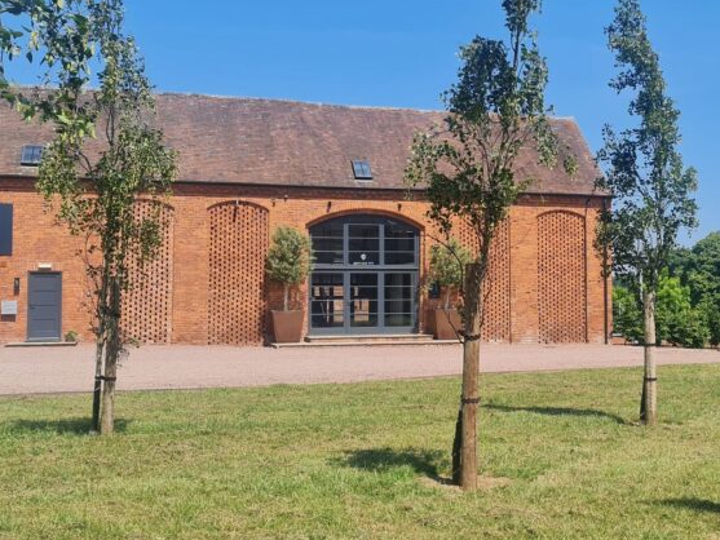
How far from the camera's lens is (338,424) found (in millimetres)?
9543

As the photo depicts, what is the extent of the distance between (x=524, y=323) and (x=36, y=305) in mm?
14820

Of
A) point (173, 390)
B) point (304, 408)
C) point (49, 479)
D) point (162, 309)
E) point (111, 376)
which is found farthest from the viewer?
point (162, 309)

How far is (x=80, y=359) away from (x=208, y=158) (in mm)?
8433

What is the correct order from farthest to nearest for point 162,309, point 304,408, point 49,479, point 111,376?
point 162,309 → point 304,408 → point 111,376 → point 49,479

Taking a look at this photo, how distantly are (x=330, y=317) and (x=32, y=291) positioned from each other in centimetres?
859

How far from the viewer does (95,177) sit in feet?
29.1

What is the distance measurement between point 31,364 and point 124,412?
7.45m

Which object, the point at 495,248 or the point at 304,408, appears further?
the point at 495,248

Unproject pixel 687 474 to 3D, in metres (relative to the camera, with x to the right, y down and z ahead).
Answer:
(2.83, 1.77, 6.84)

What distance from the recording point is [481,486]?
6.57m

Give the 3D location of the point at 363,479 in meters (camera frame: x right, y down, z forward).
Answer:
(0.03, 1.74, 6.64)

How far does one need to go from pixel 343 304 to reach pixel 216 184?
5.34 meters

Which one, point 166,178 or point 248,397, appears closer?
point 166,178

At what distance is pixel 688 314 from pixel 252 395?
1792 centimetres

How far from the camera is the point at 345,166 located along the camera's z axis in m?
25.3

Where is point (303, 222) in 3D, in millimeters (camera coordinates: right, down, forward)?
(-1732, -1441, 24392)

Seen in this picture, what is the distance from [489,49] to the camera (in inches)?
271

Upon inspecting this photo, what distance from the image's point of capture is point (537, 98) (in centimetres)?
686

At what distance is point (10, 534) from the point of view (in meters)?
5.14

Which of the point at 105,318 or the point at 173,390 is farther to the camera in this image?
the point at 173,390

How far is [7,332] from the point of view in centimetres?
2242

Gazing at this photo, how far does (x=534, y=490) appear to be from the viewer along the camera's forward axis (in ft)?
20.7
